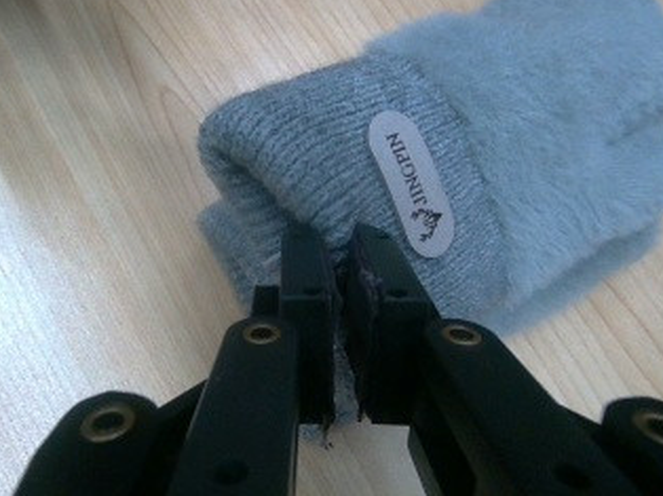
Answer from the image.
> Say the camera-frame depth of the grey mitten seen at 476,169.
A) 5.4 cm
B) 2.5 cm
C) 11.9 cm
C)
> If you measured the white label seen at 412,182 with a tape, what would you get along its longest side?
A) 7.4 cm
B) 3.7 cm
B)
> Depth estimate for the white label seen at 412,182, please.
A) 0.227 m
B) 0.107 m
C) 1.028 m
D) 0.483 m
B)
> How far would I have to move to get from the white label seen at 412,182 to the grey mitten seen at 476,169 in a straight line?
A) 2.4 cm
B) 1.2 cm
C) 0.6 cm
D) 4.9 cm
A)
